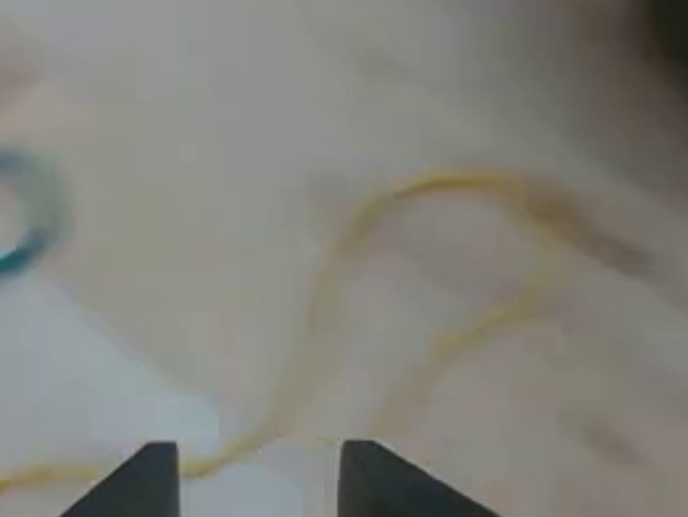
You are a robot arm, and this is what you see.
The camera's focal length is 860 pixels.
range the spot at pixel (96, 365) to the spot at pixel (610, 114) (inches) = 5.0
real distance the spot at pixel (649, 228) to the spot at pixel (602, 3) (inches) = 2.3
depth order the spot at pixel (610, 114) vs the spot at pixel (315, 365) - farther = spot at pixel (610, 114)
camera-nearest of the spot at pixel (602, 3) and the spot at pixel (486, 302) = spot at pixel (486, 302)
the spot at pixel (475, 199) camera distance (inches) = 7.6
the spot at pixel (649, 228) distance from lens (inches) = 7.7
camera-to-spot at pixel (96, 365) distance (inches) = 6.4
spatial distance the spot at pixel (486, 302) to the spot at pixel (315, 365) (inches) = 1.5
